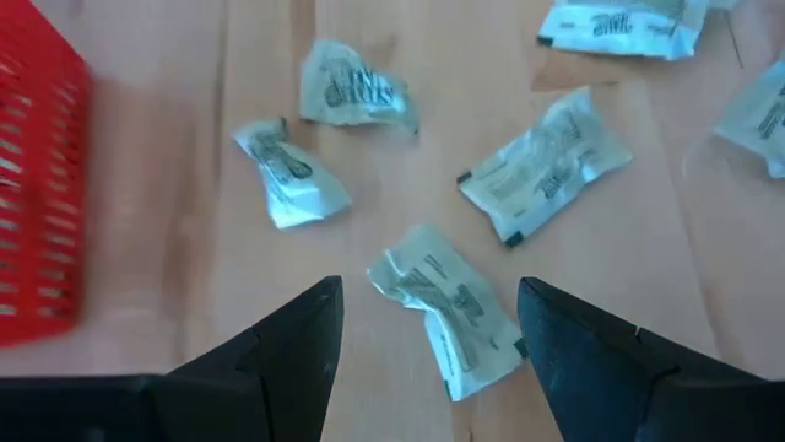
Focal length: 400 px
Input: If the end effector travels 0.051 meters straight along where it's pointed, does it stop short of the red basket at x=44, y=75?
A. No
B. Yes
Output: B. Yes
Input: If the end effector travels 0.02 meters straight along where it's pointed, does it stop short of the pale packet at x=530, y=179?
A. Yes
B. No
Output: A. Yes
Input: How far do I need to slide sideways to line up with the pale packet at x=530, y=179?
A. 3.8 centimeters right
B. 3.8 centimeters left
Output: A. 3.8 centimeters right
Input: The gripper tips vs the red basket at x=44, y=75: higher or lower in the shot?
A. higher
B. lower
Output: B. lower
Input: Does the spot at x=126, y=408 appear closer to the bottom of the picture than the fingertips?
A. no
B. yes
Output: B. yes
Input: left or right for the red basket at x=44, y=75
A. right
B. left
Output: B. left
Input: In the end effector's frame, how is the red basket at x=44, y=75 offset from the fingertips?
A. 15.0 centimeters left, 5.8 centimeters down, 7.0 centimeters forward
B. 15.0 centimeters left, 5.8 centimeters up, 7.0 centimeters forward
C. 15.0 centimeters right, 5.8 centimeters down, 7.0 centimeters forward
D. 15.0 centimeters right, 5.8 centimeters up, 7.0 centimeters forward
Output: B. 15.0 centimeters left, 5.8 centimeters up, 7.0 centimeters forward
